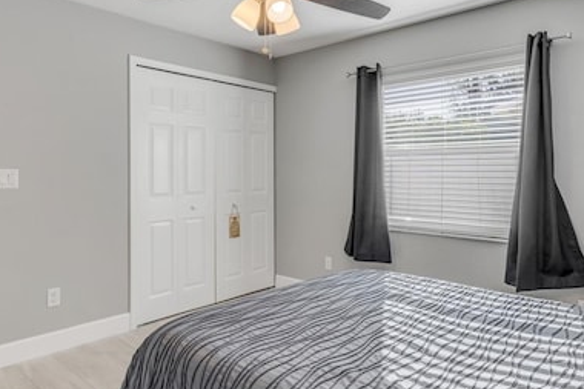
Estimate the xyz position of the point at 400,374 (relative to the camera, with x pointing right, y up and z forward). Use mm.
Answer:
(325, -531, 1353)

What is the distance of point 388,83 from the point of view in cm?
370

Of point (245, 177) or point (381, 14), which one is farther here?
point (245, 177)

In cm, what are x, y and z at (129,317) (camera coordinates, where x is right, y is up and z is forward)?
(-123, -93, 358)

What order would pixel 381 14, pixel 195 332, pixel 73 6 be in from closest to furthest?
pixel 195 332 < pixel 381 14 < pixel 73 6

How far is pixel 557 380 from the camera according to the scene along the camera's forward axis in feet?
4.19

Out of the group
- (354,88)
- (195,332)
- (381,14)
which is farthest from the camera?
(354,88)

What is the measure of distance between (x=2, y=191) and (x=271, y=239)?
2398 mm

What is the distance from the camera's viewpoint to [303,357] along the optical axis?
57.5 inches

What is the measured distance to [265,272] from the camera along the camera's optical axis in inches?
182

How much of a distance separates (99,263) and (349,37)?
2.71 m

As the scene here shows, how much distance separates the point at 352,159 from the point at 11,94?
2.56 meters

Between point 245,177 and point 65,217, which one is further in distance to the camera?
point 245,177

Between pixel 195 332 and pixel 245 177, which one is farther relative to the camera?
pixel 245 177

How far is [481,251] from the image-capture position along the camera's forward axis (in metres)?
3.23

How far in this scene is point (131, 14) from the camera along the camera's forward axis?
11.2 ft

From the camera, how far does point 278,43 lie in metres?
4.10

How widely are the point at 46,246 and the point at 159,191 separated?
904 mm

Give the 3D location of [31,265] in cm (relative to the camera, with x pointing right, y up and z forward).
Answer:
(-169, -45, 307)

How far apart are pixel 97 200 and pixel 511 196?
295 cm

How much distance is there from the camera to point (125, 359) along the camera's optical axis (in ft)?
10.1

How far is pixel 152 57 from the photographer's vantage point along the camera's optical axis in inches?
143

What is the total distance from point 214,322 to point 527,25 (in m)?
2.73
